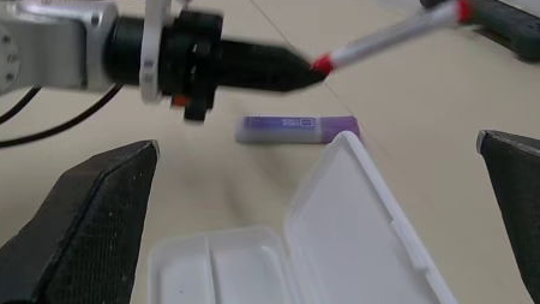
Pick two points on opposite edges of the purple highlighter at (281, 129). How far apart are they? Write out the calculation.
True size: about 10.9 cm
Edge pixels: (238, 129), (359, 129)
Size in pixels = 359 - 238 = 121 px
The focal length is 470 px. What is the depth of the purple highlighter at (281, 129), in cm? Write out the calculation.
Depth = focal length * true size / size in pixels = 470 * 10.9 / 121 = 42.3 cm
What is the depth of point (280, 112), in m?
0.472
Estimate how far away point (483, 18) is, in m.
0.643
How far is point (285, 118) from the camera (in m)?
0.434
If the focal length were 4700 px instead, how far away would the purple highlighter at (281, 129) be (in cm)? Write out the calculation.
Depth = focal length * true size / size in pixels = 4700 * 10.9 / 121 = 423.4 cm
